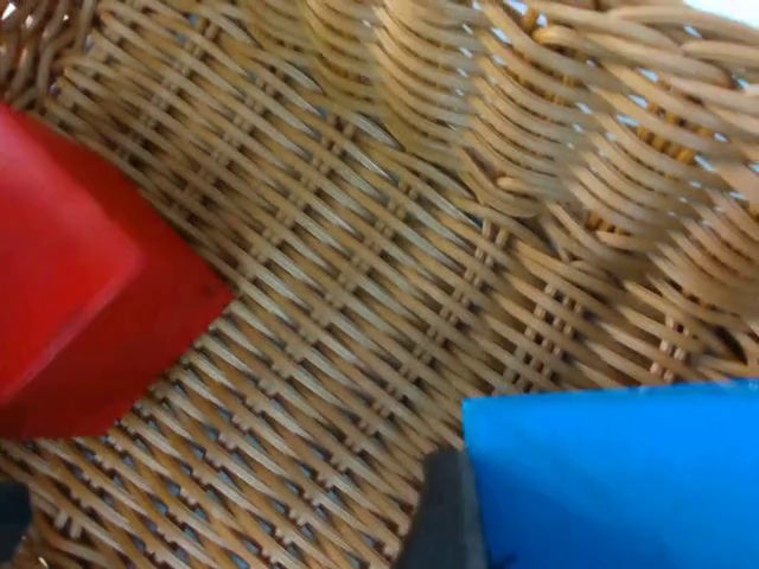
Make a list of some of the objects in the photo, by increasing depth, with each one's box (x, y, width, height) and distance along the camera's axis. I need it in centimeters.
1. red block: [0, 107, 231, 332]; 13.6 cm
2. wicker basket: [0, 0, 759, 569]; 18.0 cm

